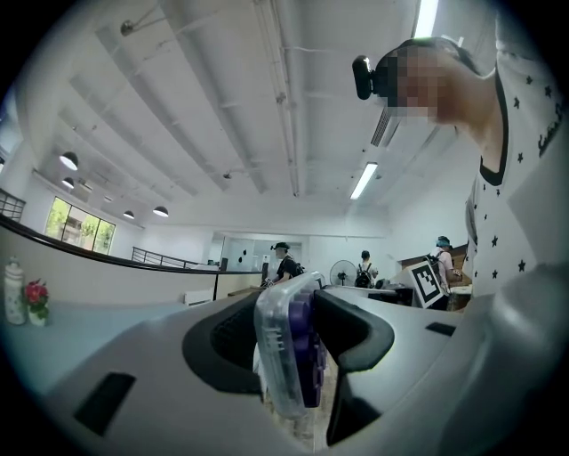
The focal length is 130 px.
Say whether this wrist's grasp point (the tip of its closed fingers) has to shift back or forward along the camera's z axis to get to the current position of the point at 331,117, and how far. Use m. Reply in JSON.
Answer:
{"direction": "forward", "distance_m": 1.694}

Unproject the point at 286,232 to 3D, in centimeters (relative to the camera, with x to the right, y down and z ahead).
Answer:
(3.3, 15.5, 382.5)

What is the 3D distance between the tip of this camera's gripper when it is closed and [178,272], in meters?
1.182

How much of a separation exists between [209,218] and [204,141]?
2.549m

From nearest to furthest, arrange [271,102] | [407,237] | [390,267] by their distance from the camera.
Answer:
[271,102]
[407,237]
[390,267]

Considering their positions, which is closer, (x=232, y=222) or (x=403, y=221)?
(x=403, y=221)

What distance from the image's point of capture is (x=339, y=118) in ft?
5.908

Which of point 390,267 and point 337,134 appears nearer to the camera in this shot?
point 337,134

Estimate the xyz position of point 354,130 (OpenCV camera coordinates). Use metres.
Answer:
(1.222, -1.712, 1.932)

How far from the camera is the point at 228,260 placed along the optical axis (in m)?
5.416

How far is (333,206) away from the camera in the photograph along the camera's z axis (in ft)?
12.699

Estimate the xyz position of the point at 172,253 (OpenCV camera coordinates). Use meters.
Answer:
(-4.139, 0.985, 4.031)

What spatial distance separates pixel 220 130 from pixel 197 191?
3.168 meters

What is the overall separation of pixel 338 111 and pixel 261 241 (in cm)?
496.3

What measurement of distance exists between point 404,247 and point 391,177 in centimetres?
174.2

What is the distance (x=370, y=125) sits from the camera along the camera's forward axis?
174.5cm

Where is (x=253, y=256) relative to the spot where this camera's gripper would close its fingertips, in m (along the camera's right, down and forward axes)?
(-1.323, 1.169, 5.292)

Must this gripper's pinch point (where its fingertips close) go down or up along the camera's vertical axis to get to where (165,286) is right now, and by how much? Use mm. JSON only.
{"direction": "down", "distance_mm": 379}

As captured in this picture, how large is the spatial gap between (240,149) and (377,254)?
4.405 metres

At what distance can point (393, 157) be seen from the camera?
2022 millimetres

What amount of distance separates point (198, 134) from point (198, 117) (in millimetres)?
487

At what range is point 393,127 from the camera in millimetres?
1188

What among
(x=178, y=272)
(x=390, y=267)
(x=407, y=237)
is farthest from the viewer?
(x=390, y=267)

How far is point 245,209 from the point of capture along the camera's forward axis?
420.1 cm

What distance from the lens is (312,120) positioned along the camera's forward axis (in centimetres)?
192.8

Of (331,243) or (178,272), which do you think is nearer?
(178,272)

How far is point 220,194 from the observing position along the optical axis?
447.3 centimetres
